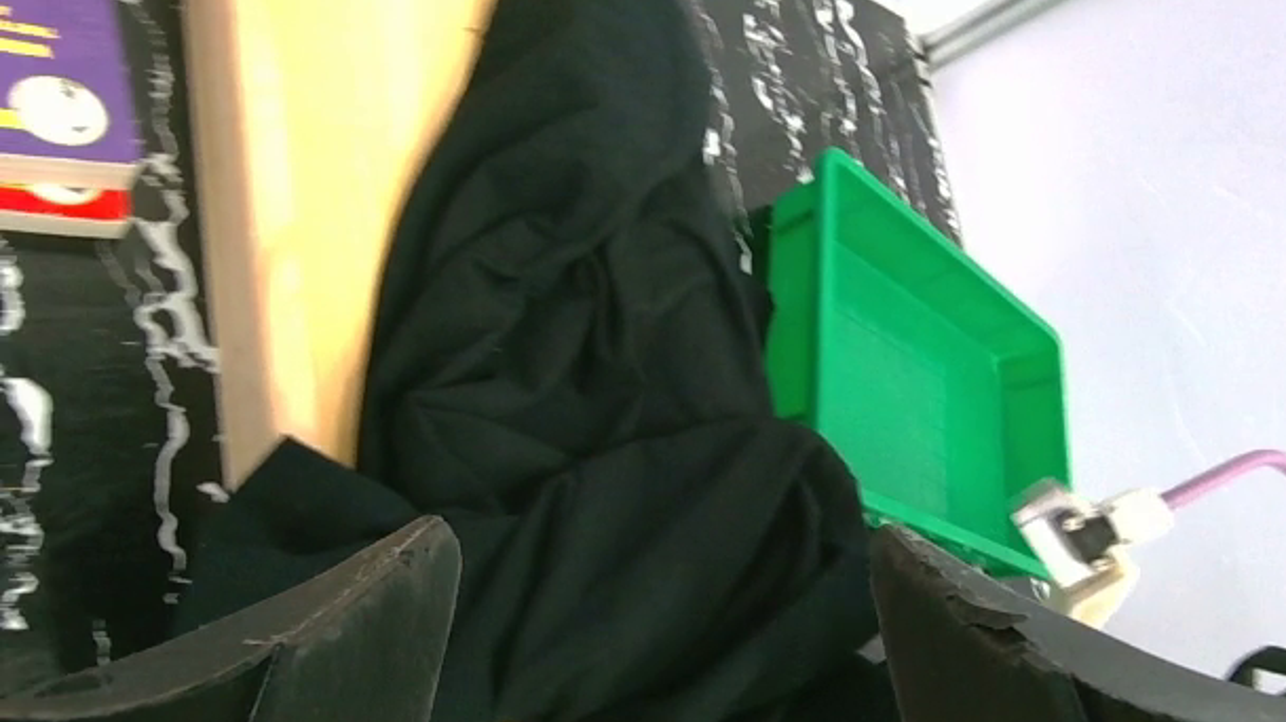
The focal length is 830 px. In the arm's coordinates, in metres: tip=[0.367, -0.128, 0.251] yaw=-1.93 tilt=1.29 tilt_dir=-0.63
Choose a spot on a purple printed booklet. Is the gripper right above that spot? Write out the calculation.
Purple printed booklet: pixel (68, 117)
Going straight down, the gripper lands at: (252, 620)
Gap right in the image ≈ -0.095 m
Gap up in the image ≈ 0.154 m
Image right, in the arm's axes = (cos(yaw), sin(yaw)) = (cos(-1.93), sin(-1.93)) = (-0.352, -0.936)
Image up, in the arm's axes = (-sin(yaw), cos(yaw)) = (0.936, -0.352)
Move = gap right * image right + gap up * image up = -0.095 * (-0.352, -0.936) + 0.154 * (0.936, -0.352) = (0.178, 0.035) m
Target = tip + move = (0.367, -0.128) + (0.178, 0.035) = (0.545, -0.093) m
Length of the move = sqrt(0.178^2 + 0.035^2) = 0.181 m
Lined up (within 0.02 m)? 0.181 >= 0.02, so no
